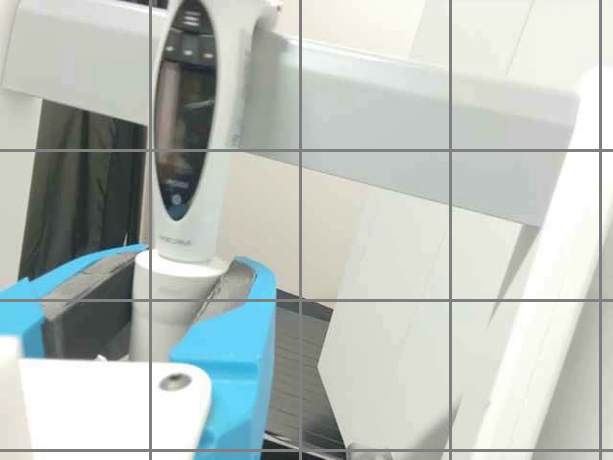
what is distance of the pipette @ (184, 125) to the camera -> 110 millimetres
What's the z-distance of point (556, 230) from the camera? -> 152 millimetres
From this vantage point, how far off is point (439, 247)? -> 305 millimetres
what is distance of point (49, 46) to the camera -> 198 millimetres
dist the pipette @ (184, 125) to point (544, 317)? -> 139 millimetres
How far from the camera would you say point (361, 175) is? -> 171 millimetres
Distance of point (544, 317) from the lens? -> 153 millimetres
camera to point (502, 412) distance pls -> 158 millimetres
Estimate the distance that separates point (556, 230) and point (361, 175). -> 74 millimetres
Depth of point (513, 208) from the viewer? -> 159 millimetres
